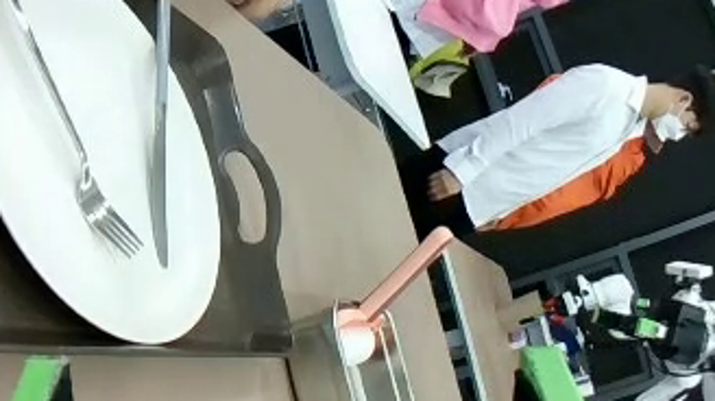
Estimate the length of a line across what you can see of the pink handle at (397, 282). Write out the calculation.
True size ≈ 11.1 cm
Endpoints: (362, 320), (447, 229)
Apparent size = √((447 - 362)² + (320 - 229)²) = 125 px
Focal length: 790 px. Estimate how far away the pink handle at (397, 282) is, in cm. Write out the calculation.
Distance from the camera = focal length · true size / apparent size = 790 · 11.1 / 125 = 70.2 cm
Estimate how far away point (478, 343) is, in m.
2.196
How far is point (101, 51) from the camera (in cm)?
51.8
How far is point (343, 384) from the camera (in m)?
0.623
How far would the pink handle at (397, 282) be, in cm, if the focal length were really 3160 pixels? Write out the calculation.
Distance from the camera = focal length · true size / apparent size = 3160 · 11.1 / 125 = 280.6 cm
